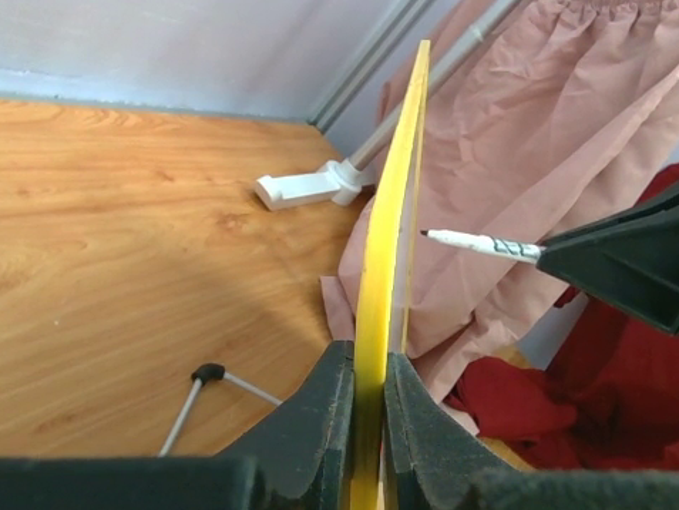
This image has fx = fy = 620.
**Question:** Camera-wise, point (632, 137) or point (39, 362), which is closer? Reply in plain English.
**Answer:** It looks like point (39, 362) is nearer.

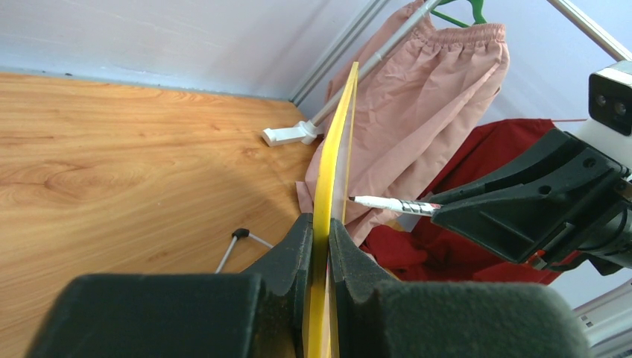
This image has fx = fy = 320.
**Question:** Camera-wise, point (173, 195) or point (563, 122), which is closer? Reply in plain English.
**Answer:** It looks like point (173, 195) is nearer.

